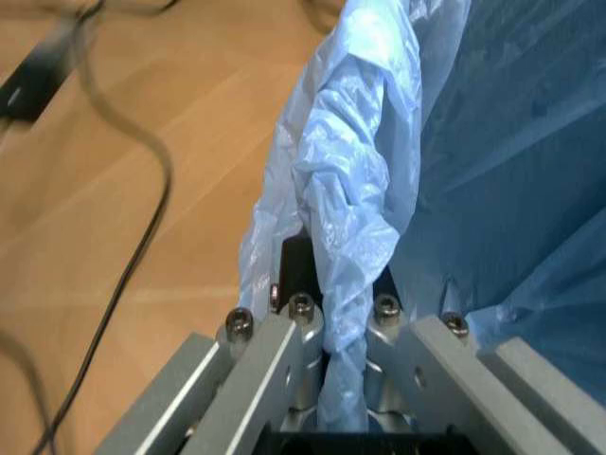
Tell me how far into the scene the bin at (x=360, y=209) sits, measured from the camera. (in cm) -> 9.9 centimetres
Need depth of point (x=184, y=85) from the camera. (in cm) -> 60.8 centimetres
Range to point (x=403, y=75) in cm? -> 10.6 centimetres
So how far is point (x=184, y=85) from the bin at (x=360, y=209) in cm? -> 60.7 centimetres
